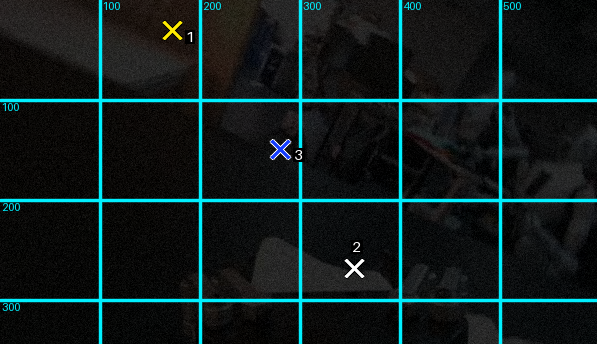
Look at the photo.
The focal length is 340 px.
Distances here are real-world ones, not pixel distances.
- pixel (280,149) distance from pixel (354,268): 3.14 metres
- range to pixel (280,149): 3.49 metres
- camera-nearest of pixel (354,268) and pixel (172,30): pixel (354,268)
